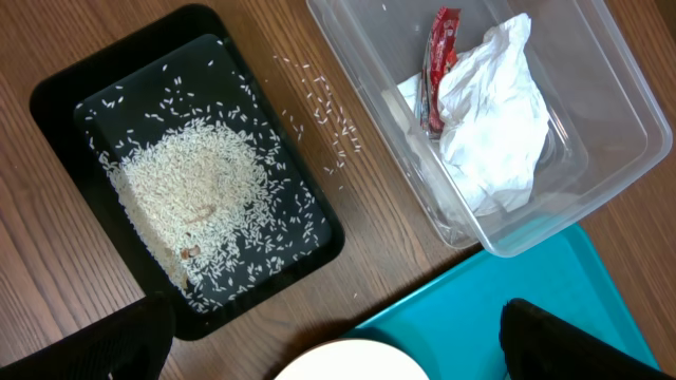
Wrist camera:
**Question:** Compute the real length of the napkin at (496, 126).
**Answer:** ~16.4 centimeters

**Question:** Estimate depth: the napkin at (496, 126).
**Answer:** ~32.7 centimeters

**Question:** How far from the camera would you say the black tray at (63, 95) is?
**Answer:** ~31.8 centimeters

**Question:** How far is the red wrapper at (438, 63) located from the napkin at (496, 126)?
**Answer:** ~8.4 centimeters

